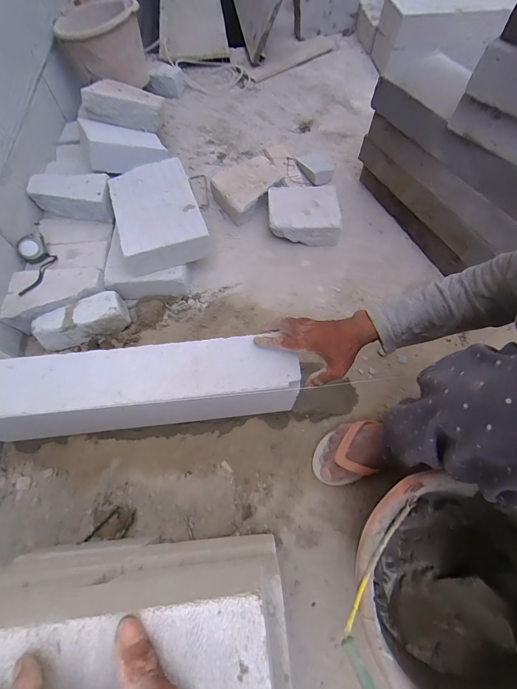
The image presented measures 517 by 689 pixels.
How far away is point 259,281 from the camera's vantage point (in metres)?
0.842

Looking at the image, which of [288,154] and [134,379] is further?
[288,154]

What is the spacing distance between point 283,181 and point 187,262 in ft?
1.452

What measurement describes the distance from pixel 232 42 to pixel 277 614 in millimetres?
2093

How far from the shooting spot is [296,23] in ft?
4.516

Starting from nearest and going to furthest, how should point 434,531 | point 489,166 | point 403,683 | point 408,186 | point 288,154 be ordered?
point 403,683 < point 434,531 < point 489,166 < point 408,186 < point 288,154

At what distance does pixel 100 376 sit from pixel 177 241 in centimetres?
36.5

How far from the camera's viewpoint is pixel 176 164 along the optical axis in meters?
0.831

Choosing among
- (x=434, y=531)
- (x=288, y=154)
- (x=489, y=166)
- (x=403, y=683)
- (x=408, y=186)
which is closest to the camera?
(x=403, y=683)

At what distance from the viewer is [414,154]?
728mm

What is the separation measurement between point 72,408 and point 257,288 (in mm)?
519

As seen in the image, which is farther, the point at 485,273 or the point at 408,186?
the point at 408,186

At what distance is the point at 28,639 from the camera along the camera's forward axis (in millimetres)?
221

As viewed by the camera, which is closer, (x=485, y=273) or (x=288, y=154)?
(x=485, y=273)

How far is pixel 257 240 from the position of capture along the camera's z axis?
2.990 ft

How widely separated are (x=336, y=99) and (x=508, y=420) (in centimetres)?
148.1

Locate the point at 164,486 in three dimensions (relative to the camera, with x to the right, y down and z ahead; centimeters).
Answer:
(-18.8, 28.4, 62.7)

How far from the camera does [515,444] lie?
21.1cm

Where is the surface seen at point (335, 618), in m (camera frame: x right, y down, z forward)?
(0.132, 0.469, 0.543)

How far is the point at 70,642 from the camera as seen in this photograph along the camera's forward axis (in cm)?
22.1

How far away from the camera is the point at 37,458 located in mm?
658

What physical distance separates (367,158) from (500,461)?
948mm

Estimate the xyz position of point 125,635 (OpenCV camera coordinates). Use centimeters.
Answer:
(-8.7, 19.1, 21.0)
